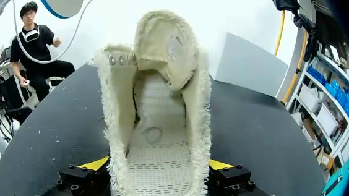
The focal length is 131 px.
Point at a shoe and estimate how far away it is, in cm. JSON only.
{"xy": [157, 122], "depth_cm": 15.3}
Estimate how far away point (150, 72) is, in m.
0.163
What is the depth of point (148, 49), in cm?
14.0
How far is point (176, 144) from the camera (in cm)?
13.4
